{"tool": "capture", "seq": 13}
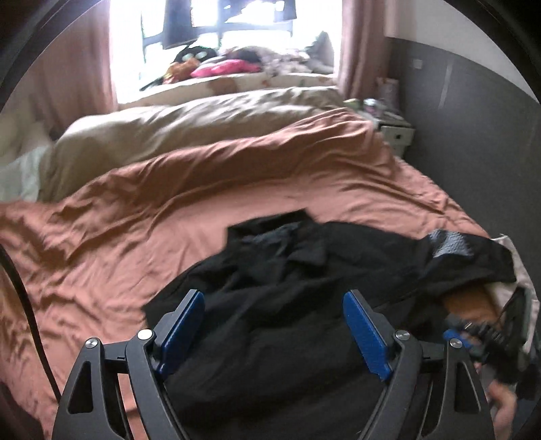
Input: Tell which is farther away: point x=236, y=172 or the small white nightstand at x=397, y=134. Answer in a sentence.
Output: I think the small white nightstand at x=397, y=134.
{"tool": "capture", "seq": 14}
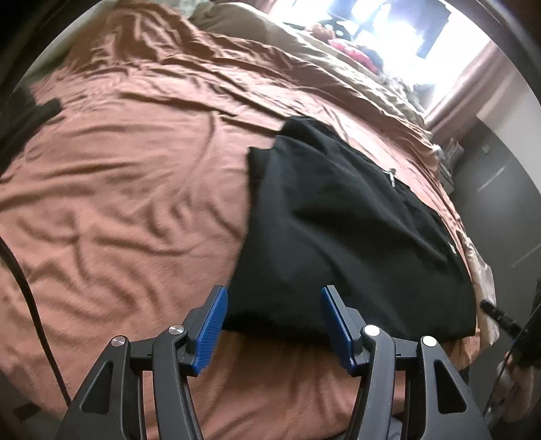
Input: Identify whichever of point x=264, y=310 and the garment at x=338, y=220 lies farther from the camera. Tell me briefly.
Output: Probably the garment at x=338, y=220.
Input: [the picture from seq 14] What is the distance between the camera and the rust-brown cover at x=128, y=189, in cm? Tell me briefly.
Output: 15.7 centimetres from the camera.
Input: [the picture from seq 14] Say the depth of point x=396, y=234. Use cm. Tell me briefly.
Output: 20.9 centimetres or so.
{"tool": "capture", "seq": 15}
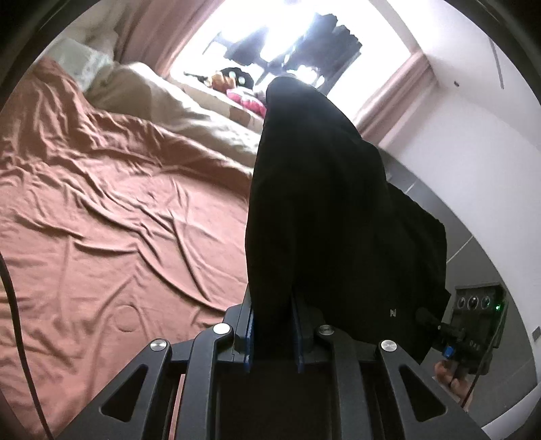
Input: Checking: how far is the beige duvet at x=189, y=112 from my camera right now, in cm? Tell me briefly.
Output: Looks like 86.9 centimetres.
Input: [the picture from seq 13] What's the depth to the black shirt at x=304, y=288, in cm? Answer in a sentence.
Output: The camera is 30.7 centimetres from the black shirt at x=304, y=288.
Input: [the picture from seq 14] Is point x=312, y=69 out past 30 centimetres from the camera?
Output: Yes.
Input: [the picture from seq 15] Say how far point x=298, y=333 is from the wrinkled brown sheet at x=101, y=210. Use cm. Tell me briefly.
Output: About 52.5 centimetres apart.
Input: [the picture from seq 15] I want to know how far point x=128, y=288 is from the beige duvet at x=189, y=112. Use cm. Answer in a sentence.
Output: They're about 92.1 centimetres apart.
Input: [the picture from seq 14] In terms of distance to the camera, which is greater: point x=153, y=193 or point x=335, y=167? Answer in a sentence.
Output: My answer is point x=335, y=167.
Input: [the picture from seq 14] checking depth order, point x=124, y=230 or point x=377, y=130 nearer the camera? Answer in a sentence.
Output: That would be point x=124, y=230.
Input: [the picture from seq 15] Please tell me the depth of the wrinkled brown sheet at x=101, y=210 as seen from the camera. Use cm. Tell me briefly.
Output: Around 37.5 centimetres.
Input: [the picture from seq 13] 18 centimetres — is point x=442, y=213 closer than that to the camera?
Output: No.
